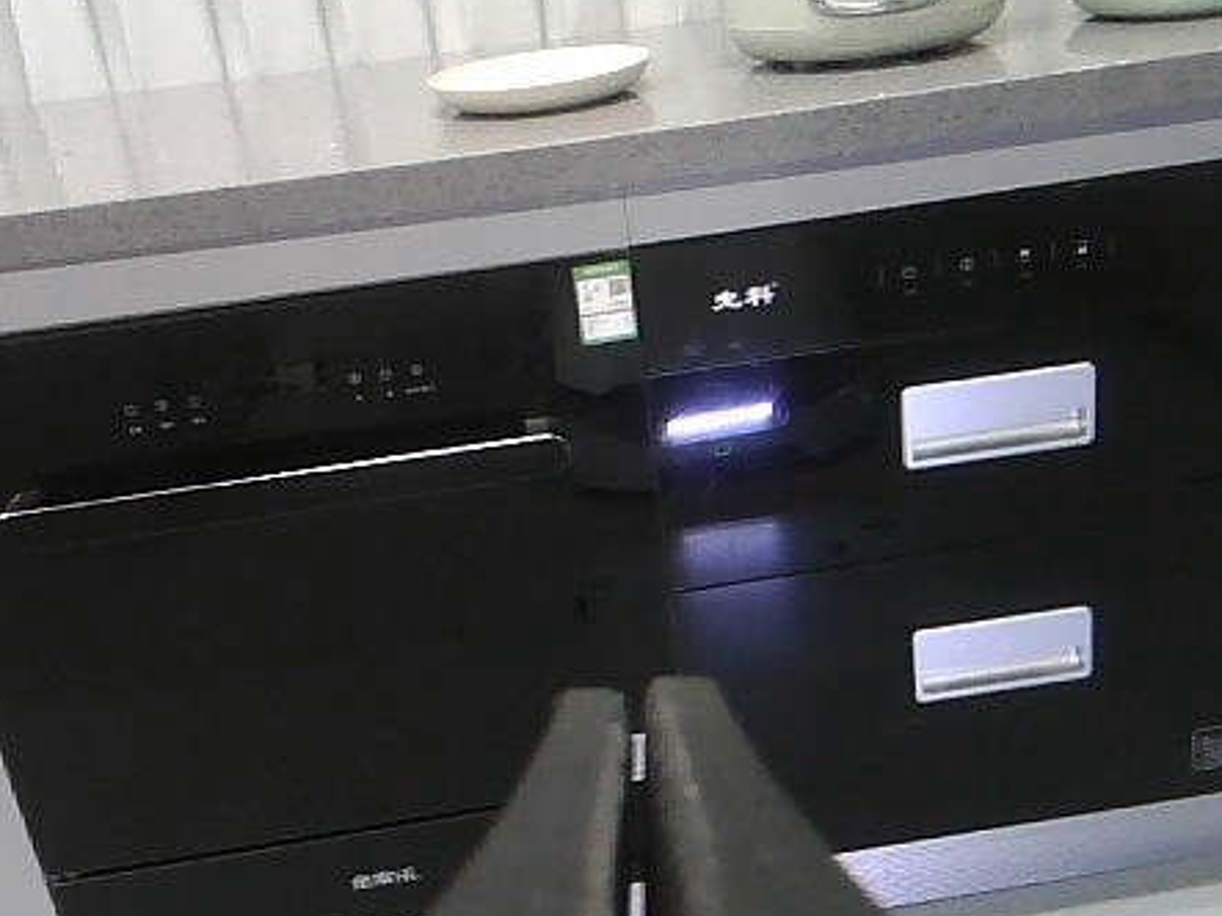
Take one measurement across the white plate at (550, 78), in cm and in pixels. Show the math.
Real size: about 16.9 cm
Opposite edges: (441, 94), (643, 66)
Apparent size = sqrt((643 - 441)^2 + (94 - 66)^2) = 204 px
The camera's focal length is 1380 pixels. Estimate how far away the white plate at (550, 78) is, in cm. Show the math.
Distance from the camera = focal length * real size / apparent size = 1380 * 16.9 / 204 = 114.3 cm
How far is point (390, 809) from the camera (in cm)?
124.7
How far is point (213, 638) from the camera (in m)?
1.155
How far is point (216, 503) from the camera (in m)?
1.092
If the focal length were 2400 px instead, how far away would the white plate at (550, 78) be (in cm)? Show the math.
Distance from the camera = focal length * real size / apparent size = 2400 * 16.9 / 204 = 198.8 cm
